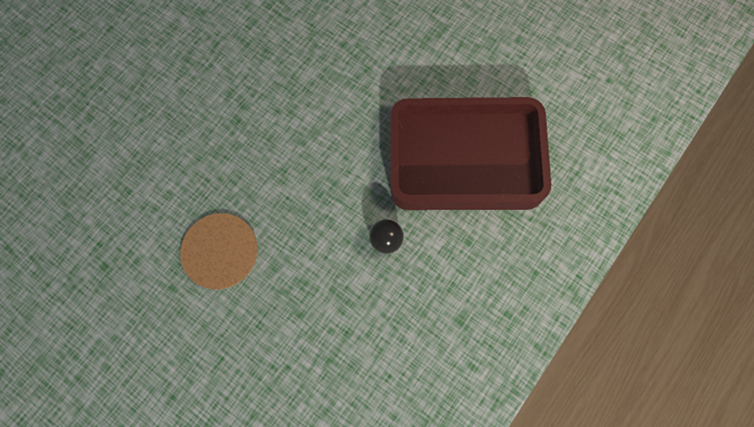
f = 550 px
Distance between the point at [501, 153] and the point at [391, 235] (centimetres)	17.3cm
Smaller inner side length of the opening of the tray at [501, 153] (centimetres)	11.2cm
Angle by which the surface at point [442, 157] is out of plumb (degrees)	90 deg
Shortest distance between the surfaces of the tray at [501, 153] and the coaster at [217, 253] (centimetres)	17.0cm
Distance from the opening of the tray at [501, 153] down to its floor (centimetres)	2.6cm
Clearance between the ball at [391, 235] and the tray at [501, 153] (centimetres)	2.2cm
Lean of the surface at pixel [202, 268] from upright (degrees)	90 deg
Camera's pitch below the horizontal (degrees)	75 deg
